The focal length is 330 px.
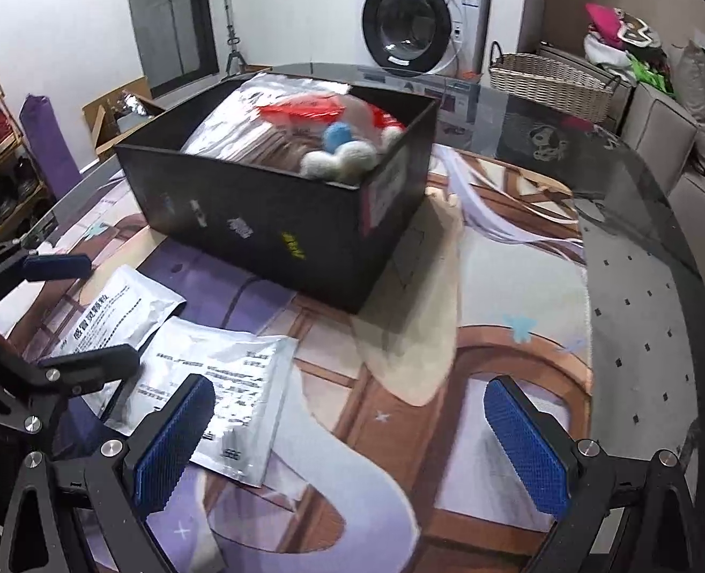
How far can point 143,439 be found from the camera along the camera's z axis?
0.220 feet

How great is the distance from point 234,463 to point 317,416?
0.135 feet

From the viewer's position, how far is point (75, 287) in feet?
0.579

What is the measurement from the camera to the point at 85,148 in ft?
3.307

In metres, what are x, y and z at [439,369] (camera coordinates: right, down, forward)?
(0.040, 0.038, 0.145)

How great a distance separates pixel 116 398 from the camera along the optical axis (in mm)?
124

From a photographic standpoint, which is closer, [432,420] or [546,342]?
[432,420]

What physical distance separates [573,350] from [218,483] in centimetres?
18.5

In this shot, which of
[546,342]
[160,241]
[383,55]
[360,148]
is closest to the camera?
[360,148]

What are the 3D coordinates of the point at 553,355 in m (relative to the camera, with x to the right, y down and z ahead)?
(0.104, 0.036, 0.146)

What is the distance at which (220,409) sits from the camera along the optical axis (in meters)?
0.127

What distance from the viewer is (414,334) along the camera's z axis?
0.157 meters

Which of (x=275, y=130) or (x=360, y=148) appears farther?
(x=275, y=130)

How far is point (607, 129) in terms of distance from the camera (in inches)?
34.96

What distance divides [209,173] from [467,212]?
0.167 m

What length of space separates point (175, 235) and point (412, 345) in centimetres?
16.5

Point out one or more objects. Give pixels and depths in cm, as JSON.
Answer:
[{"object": "silver sachet", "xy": [233, 372], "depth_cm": 13.9}]

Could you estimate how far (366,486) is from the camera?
11.2 cm
